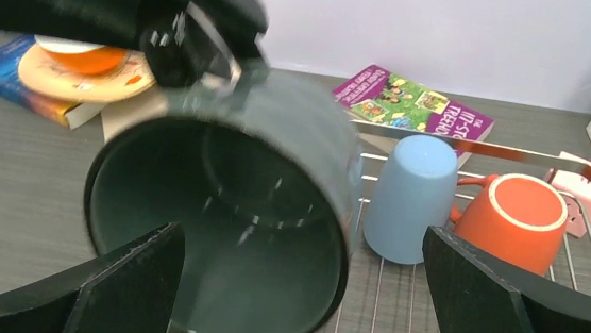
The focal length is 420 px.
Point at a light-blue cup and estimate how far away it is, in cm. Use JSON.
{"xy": [412, 194], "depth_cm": 33.5}
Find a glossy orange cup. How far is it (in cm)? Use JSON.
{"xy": [514, 220], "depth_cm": 29.9}
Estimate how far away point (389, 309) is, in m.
0.387
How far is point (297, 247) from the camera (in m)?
0.169
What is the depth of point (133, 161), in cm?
13.9
